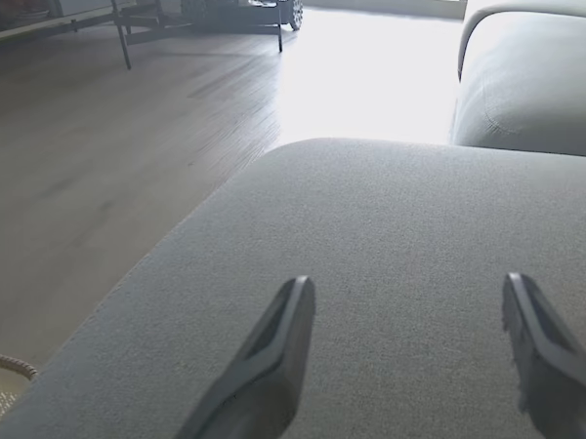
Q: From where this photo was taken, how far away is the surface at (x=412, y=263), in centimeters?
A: The surface at (x=412, y=263) sits about 31 cm away.
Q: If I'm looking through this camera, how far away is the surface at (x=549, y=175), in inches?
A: I'd say 16 in.
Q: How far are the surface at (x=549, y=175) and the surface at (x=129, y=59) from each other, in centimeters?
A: Just about 218 cm.
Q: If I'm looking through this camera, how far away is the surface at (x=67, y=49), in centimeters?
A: Roughly 246 cm.
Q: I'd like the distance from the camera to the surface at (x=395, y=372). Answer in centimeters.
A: Somewhere near 24 cm.
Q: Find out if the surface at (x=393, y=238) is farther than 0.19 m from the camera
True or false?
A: True
